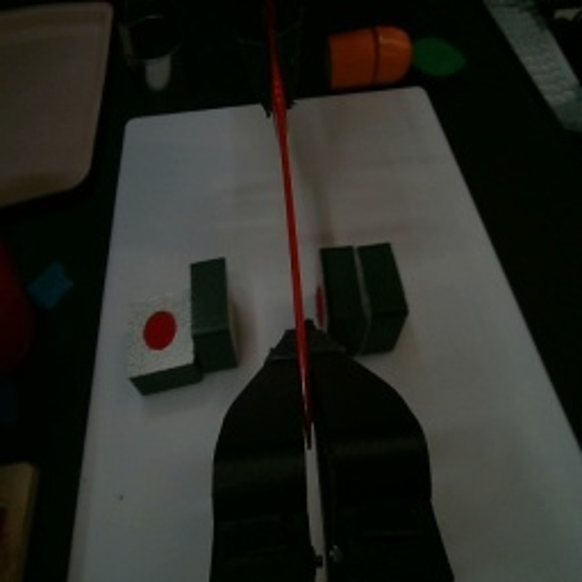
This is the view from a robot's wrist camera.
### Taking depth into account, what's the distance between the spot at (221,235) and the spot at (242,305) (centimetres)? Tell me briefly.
The distance is about 5.3 cm.

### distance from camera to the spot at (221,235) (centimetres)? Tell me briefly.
Maybe 27.6 cm.

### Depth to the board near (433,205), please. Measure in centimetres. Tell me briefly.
It's about 28.9 cm away.

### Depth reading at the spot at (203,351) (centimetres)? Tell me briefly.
Looks like 20.9 cm.

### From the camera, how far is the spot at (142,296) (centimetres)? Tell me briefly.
It's about 25.2 cm away.

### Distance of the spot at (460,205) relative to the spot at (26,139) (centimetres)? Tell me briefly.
Approximately 40.3 cm.

